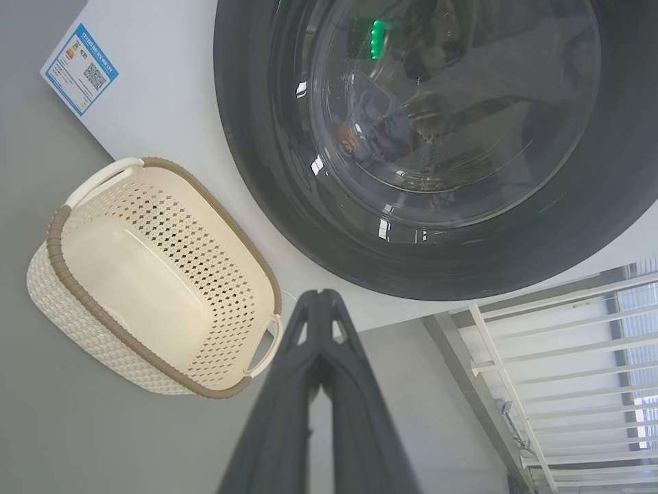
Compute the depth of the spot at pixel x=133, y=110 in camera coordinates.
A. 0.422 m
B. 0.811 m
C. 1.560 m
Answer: A. 0.422 m
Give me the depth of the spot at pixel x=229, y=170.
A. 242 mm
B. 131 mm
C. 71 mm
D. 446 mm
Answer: D. 446 mm
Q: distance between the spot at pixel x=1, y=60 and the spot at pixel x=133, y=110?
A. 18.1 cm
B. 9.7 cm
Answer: A. 18.1 cm
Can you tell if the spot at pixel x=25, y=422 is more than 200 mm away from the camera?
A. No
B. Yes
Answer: B. Yes
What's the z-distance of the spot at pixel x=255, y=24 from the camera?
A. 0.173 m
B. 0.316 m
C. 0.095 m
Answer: B. 0.316 m
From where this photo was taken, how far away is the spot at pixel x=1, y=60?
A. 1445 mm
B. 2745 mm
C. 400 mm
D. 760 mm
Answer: C. 400 mm
